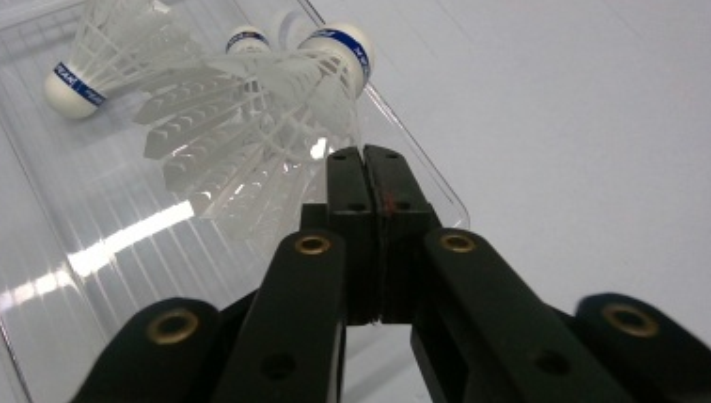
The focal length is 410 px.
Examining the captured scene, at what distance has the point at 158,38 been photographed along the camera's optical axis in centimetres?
20.3

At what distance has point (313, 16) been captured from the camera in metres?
0.276

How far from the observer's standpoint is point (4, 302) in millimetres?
189

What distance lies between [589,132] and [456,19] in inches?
4.73

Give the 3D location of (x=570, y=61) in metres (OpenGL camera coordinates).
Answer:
(0.153, 0.100, -0.295)

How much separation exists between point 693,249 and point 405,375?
0.200 m

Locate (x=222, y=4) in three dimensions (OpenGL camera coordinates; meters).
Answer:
(-0.088, 0.130, -0.267)

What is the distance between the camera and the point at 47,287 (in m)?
0.194

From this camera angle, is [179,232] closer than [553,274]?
Yes

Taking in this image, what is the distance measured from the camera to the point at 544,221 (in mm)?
248

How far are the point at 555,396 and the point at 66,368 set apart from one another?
218mm

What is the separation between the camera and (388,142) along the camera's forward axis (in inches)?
9.86

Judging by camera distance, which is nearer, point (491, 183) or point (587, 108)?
point (491, 183)

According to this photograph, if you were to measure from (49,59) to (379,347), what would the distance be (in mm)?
252

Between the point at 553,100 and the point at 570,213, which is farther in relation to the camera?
the point at 553,100

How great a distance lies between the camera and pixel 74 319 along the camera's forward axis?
0.627 ft

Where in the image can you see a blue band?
(249, 40)

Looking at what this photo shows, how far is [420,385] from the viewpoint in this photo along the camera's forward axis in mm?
206
